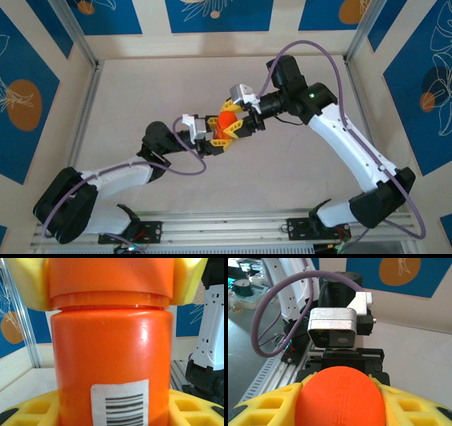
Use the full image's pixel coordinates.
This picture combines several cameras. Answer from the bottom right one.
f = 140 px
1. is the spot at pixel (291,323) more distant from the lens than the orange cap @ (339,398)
Yes
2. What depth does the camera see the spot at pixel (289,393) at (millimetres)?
About 74mm
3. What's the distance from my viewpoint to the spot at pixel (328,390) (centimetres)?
About 7.4cm
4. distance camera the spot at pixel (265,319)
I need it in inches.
About 25.5in
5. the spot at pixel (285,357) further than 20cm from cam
Yes
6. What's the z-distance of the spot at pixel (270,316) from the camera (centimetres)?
About 66.5cm
